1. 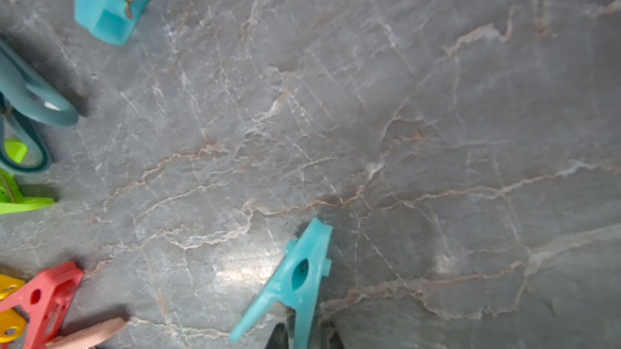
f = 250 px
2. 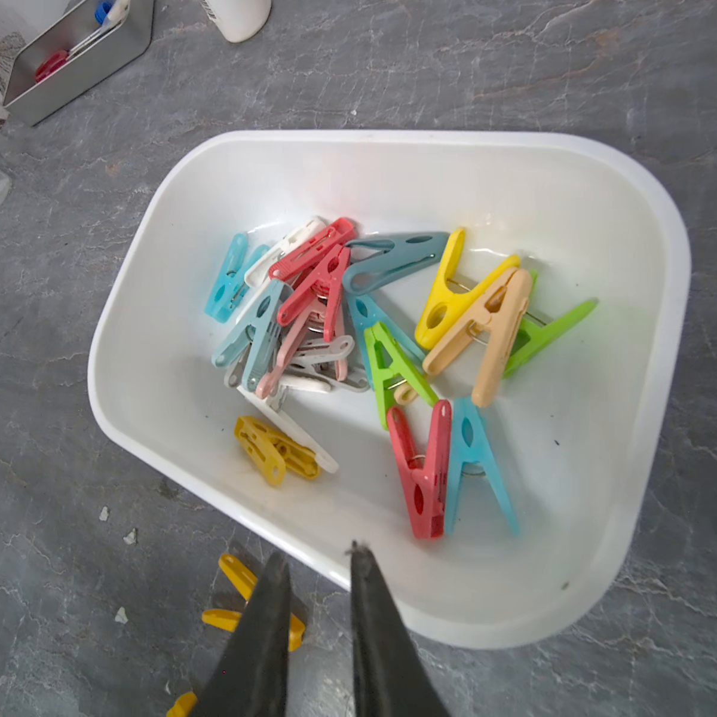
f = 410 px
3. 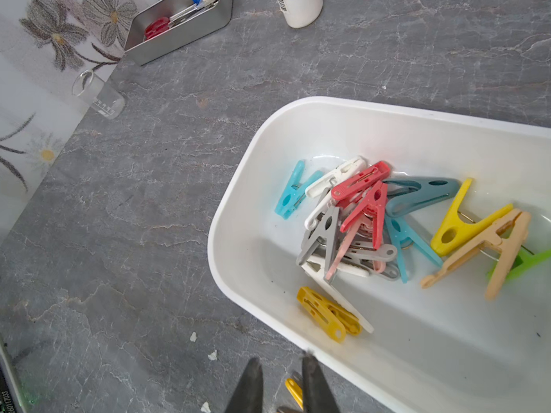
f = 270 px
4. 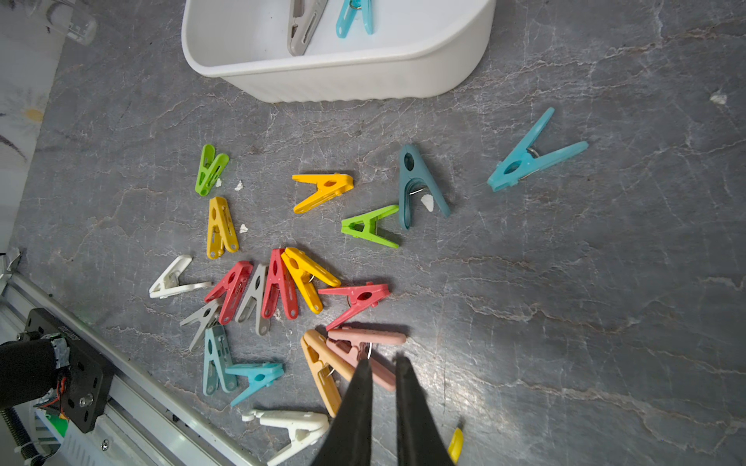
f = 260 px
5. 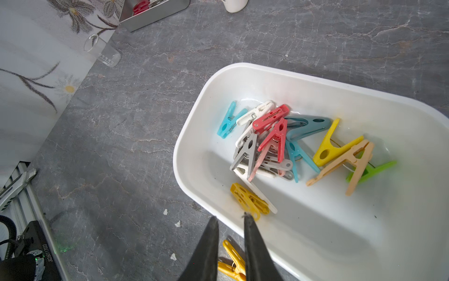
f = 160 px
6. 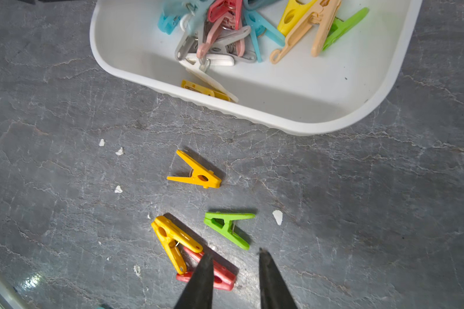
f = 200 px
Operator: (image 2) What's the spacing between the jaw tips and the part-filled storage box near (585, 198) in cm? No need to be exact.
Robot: 15 cm
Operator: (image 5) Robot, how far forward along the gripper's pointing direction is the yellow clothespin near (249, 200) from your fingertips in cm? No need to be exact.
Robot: 8 cm
